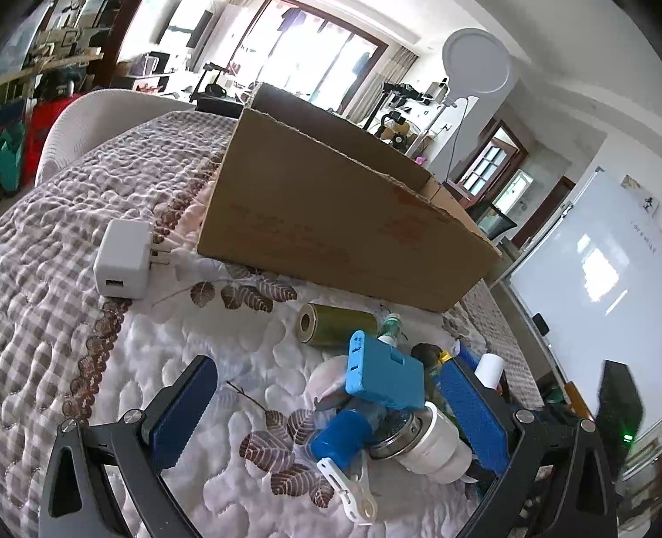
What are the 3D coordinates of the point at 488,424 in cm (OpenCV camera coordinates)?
(5.0, 4.8, 6.3)

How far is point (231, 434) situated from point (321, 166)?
17.7 cm

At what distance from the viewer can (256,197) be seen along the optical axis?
7.12 inches

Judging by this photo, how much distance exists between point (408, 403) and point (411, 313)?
168mm

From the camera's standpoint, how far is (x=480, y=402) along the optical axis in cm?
7.2

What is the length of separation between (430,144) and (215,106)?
2587 millimetres

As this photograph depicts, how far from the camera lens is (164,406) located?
0.063 meters

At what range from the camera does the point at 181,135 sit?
35.2 centimetres

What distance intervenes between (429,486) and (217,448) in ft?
0.525

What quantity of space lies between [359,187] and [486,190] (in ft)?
14.138

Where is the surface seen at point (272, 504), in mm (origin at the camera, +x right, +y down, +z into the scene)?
(-31, 126, 100)

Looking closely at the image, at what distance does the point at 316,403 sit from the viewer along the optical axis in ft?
0.514

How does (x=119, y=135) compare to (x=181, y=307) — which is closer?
(x=181, y=307)

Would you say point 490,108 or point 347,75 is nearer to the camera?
point 490,108

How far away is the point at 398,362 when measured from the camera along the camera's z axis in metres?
0.173

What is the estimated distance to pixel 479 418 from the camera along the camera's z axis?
0.070 m

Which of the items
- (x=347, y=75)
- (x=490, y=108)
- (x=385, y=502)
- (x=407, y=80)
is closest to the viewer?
(x=385, y=502)

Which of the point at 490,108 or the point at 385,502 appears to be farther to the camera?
the point at 490,108

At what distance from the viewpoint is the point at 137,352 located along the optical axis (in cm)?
12.4

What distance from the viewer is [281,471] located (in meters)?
0.118

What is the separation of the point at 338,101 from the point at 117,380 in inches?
195.05

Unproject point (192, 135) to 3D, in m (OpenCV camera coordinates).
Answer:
(-0.229, -0.227, 0.366)

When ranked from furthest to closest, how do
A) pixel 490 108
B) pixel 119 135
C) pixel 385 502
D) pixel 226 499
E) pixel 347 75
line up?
pixel 347 75
pixel 490 108
pixel 119 135
pixel 385 502
pixel 226 499
